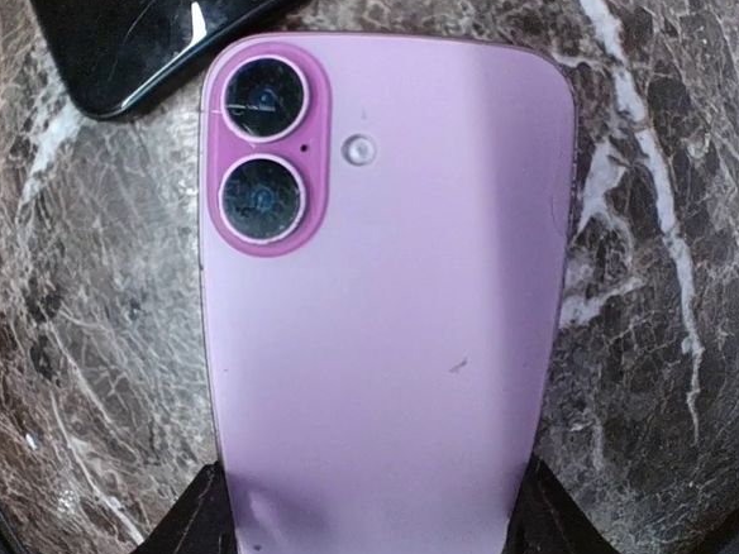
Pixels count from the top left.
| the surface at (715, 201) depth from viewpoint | 8.2 centimeters |
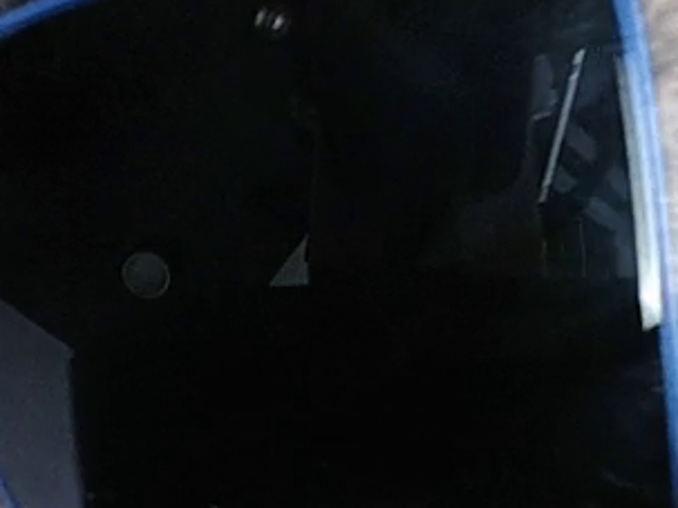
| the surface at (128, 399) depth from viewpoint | 7.7 centimeters |
